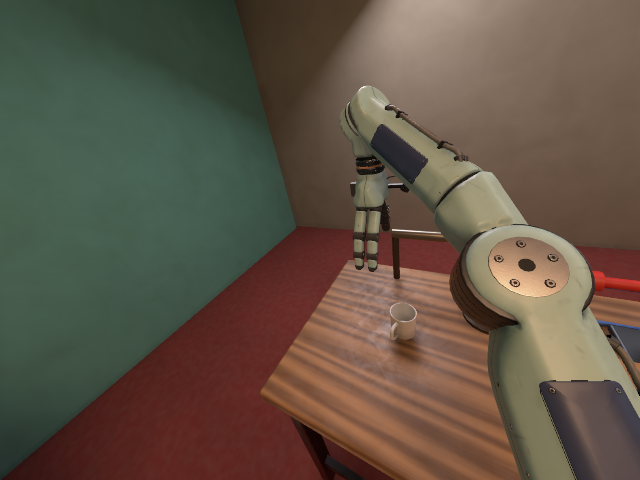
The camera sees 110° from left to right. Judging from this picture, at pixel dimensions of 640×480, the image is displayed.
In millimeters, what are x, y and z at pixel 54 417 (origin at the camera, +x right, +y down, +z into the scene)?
(-1722, 1151, 1457)

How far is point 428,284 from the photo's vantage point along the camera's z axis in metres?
0.910

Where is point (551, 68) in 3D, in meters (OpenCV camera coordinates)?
(1.630, -1.208, 1.582)

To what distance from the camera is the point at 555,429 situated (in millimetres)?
165

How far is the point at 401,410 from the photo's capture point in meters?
0.562

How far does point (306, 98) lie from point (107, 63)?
166.0cm

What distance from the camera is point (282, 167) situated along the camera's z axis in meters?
3.137

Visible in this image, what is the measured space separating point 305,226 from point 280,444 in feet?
8.709

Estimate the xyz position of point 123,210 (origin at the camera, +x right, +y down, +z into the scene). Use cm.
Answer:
(-145.8, -21.9, 166.7)

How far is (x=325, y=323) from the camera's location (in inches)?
33.10

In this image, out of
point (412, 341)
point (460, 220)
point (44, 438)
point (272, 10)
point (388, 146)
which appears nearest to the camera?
point (460, 220)

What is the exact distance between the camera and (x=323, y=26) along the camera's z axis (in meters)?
2.087

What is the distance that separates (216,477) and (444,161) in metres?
1.675

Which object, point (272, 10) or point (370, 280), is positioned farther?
point (272, 10)

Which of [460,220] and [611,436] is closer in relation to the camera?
[611,436]

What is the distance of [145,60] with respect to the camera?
5.578 feet

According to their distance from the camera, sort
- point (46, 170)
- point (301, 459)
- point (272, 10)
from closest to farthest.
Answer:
point (301, 459) < point (46, 170) < point (272, 10)

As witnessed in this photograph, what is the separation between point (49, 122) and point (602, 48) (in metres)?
3.464

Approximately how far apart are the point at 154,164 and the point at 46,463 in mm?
2006

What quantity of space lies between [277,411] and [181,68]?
2.711 meters

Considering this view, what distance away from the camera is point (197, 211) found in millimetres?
2147

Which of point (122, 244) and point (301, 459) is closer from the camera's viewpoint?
point (301, 459)

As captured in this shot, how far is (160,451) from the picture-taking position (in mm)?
1265
